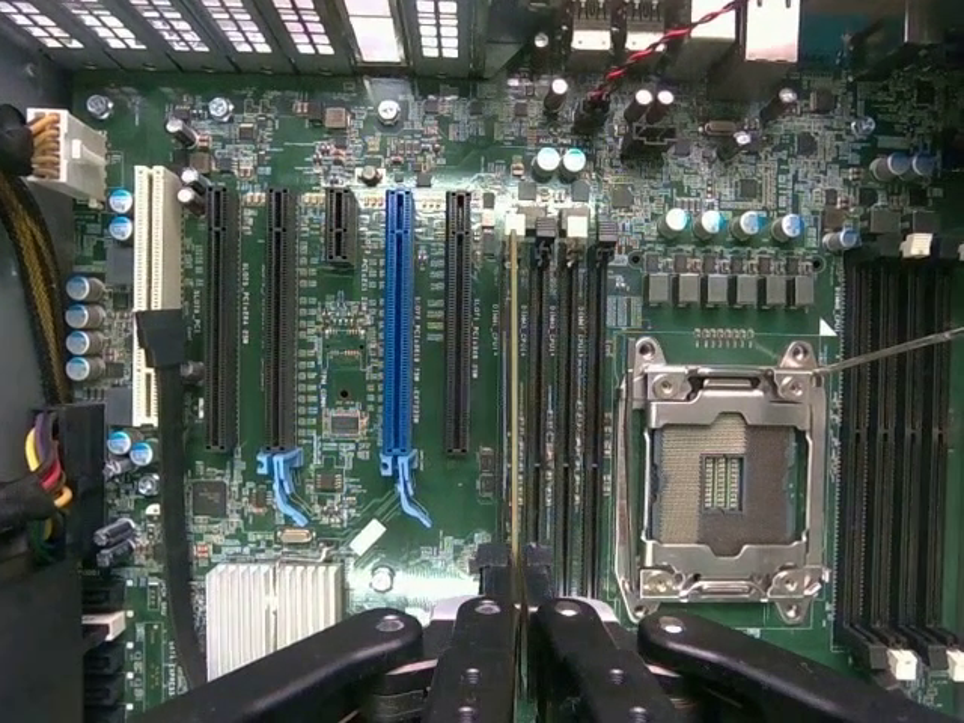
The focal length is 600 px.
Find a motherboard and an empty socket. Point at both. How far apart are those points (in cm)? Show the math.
Motherboard: pixel (363, 378), depth ≈ 21.1 cm
Empty socket: pixel (726, 479), depth ≈ 21.3 cm
Gap in the image plane ≈ 13.5 cm
Depth gap = 21.3 − 21.1 = 0.2 cm
Distance = √(gap in the image plane² + depth gap²) = √(13.5² + 0.2²) = 13.5 cm
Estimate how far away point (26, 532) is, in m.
0.180
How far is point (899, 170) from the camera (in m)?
0.208
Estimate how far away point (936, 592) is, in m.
0.215
